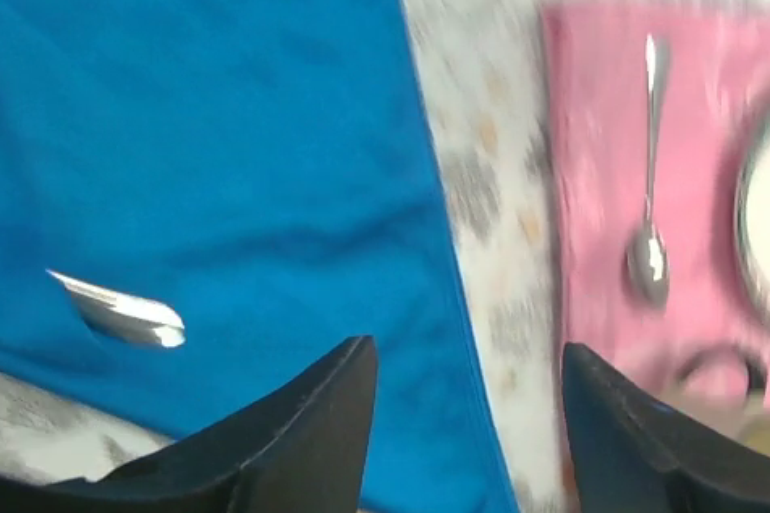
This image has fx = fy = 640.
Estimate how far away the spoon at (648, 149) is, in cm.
40.6
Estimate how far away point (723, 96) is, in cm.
44.0
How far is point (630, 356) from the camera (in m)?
0.413
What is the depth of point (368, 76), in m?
0.314
